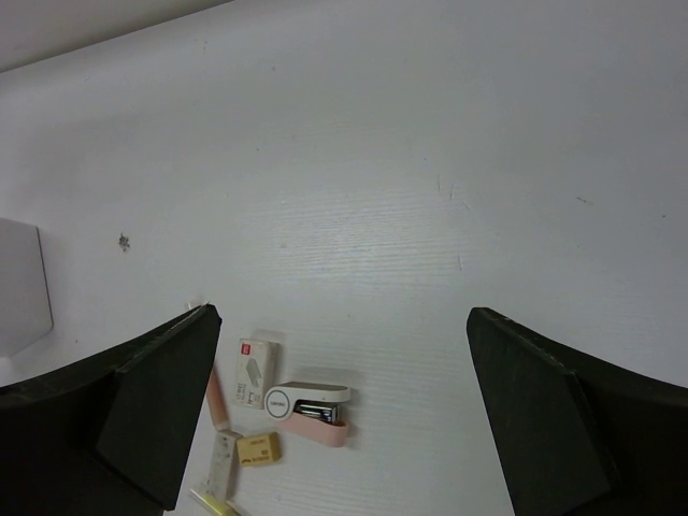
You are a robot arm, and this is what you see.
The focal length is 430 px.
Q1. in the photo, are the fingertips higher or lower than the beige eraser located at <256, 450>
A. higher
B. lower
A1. A

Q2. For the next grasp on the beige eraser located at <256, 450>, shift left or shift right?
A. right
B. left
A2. B

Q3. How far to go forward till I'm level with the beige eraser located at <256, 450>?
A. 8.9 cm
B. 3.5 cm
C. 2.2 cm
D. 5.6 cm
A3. C

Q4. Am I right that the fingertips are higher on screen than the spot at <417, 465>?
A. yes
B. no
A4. A

